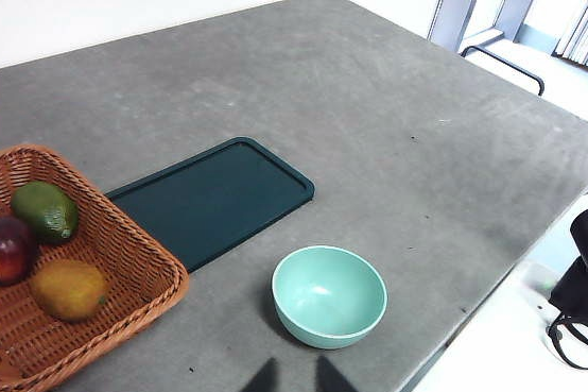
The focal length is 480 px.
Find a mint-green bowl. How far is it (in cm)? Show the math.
Pixel: (328, 294)
Edge pixels: (313, 245), (346, 346)
Size in the image = √((346 - 313)² + (346 - 245)²) = 106 px
True size ≈ 11.7 cm
Depth = focal length · true size / size in the image = 480 · 11.7 / 106 = 53.0 cm
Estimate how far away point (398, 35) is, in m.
1.09
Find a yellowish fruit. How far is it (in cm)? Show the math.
Pixel: (68, 290)
Edge pixels: (45, 264), (93, 312)
Size in the image = √((93 - 45)² + (312 - 264)²) = 68 px
True size ≈ 6.6 cm
Depth = focal length · true size / size in the image = 480 · 6.6 / 68 = 46.6 cm
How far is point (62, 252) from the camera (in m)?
0.53
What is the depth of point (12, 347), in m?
0.45
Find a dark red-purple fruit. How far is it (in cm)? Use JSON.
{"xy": [3, 250], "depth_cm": 45.9}
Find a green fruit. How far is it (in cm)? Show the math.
Pixel: (46, 210)
Edge pixels: (24, 185), (70, 238)
Size in the image = √((70 - 24)² + (238 - 185)²) = 70 px
True size ≈ 7.5 cm
Depth = focal length · true size / size in the image = 480 · 7.5 / 70 = 51.4 cm
